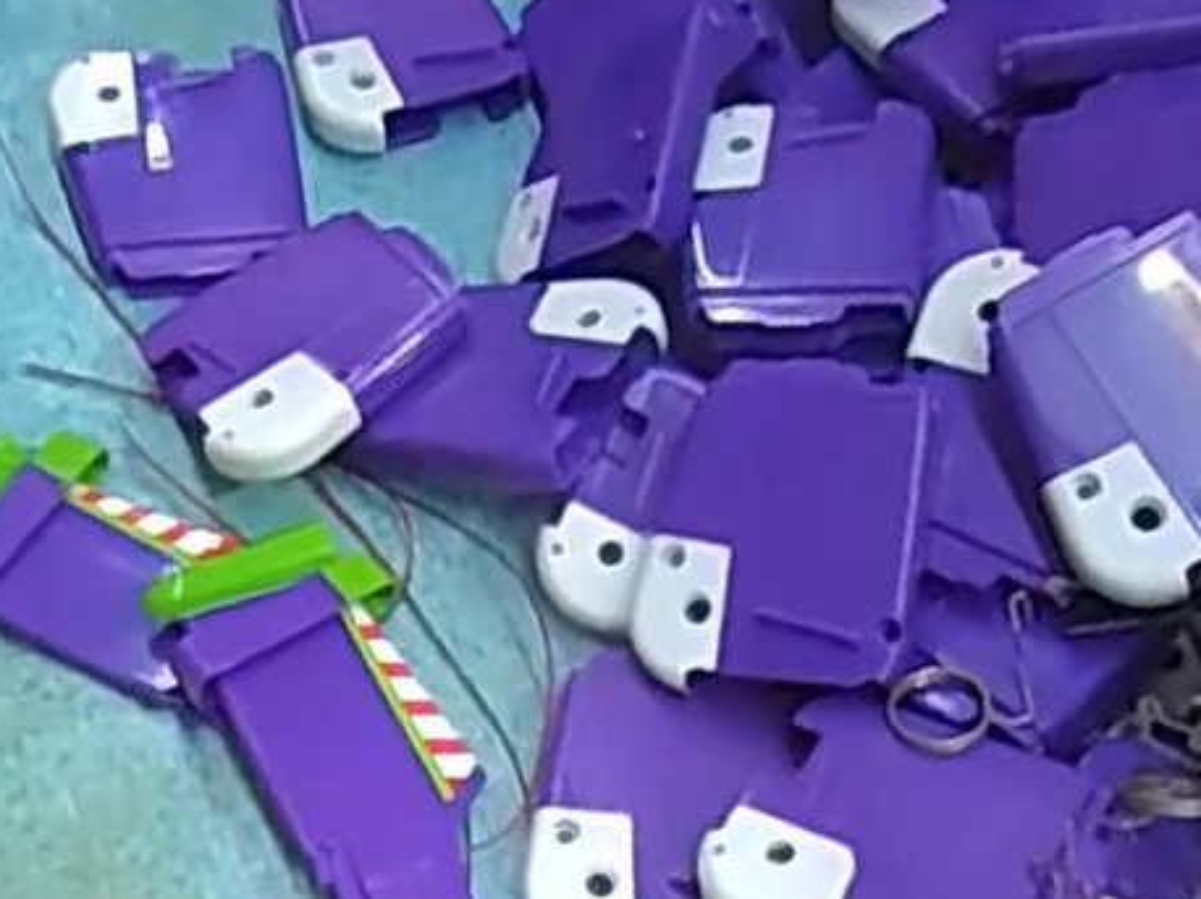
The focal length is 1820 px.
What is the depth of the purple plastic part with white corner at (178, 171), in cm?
40.1
